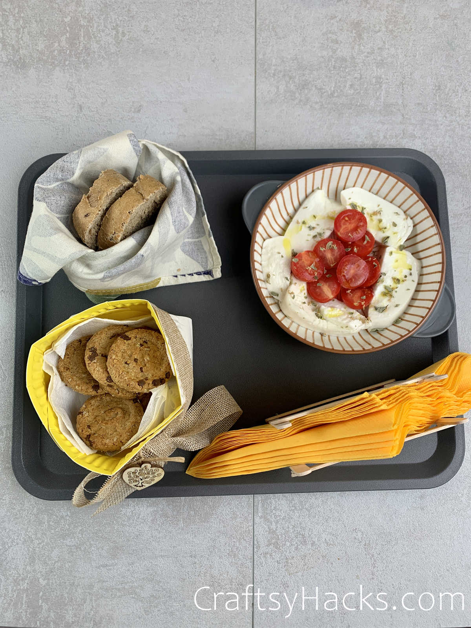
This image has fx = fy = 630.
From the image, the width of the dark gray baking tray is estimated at 16.8 inches.
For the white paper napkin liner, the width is 5.1 inches.
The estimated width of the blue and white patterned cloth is 6.2 inches.
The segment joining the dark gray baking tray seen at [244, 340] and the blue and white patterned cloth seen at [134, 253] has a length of 5.6 inches.
